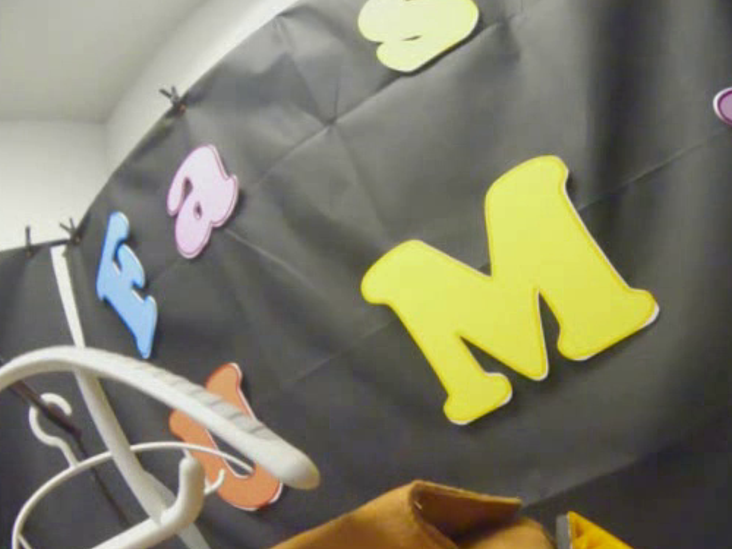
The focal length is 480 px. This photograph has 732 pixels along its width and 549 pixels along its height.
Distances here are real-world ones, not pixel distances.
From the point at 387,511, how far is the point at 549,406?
1.693 ft

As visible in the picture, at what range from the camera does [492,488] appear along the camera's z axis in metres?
0.60

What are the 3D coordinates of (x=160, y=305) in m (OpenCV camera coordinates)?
(-0.464, 0.056, 0.969)

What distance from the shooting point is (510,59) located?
25.07 inches

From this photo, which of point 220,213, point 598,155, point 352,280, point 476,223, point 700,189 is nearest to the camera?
point 700,189

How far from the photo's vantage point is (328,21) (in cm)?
84.4

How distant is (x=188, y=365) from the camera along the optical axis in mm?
921

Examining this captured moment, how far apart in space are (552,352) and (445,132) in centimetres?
39.7

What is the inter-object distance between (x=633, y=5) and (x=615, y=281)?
0.51 m

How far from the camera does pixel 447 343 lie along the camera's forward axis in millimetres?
637

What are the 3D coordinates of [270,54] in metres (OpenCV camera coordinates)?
(-0.254, -0.527, 0.907)

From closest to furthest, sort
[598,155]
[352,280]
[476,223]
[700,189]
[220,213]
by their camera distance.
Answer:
[700,189], [598,155], [476,223], [352,280], [220,213]

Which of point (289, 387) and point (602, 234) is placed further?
point (289, 387)

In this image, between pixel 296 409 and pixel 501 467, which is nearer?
pixel 501 467

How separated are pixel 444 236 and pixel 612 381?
32.3cm

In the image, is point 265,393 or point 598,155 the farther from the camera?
point 265,393

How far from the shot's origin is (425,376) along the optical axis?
0.66m

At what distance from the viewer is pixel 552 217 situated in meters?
0.57

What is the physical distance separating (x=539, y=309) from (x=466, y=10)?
23.35 inches

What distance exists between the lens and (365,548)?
4.65 inches

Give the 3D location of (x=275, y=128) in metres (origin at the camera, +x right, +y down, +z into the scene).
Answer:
(-0.192, -0.312, 0.859)

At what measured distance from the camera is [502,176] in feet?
2.03

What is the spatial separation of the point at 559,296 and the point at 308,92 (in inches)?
24.56
